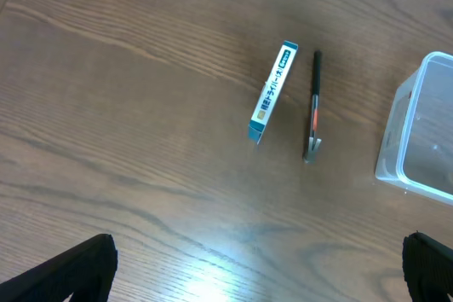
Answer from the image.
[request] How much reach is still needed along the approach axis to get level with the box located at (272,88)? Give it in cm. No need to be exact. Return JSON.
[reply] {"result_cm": 30}
